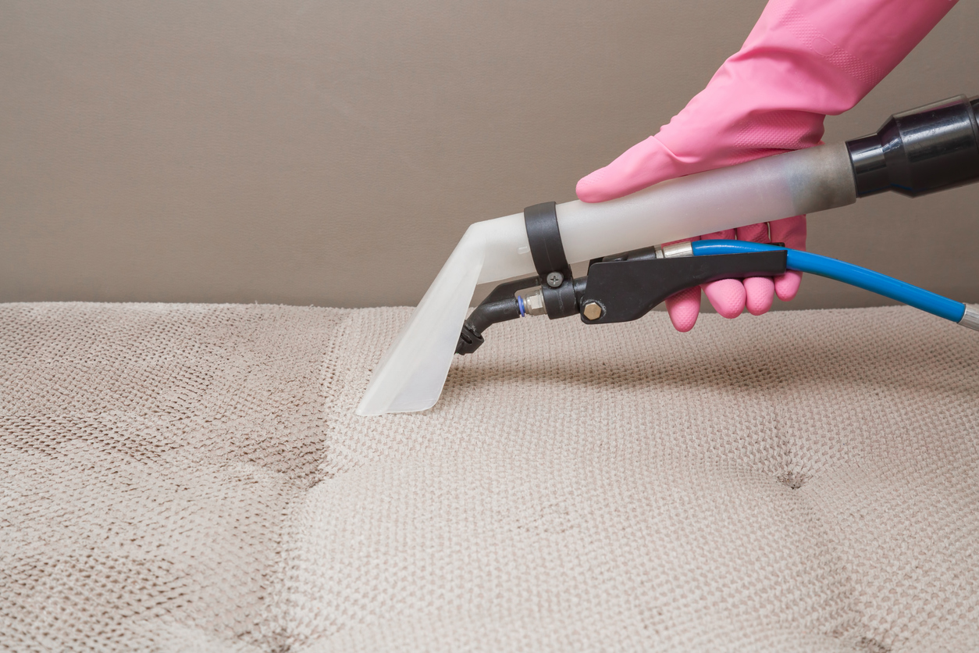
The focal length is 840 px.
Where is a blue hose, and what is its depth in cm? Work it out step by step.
Location: (845, 275)
Edges: (690, 244), (964, 308)
Apparent size = √((964 - 690)² + (308 - 244)²) = 281 px
Physical size ≈ 17.0 cm
Distance from the camera = focal length × physical size / apparent size = 840 × 17.0 / 281 = 50.8 cm
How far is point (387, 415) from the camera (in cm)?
54.6
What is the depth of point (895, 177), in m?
0.481
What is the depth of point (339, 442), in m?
0.530
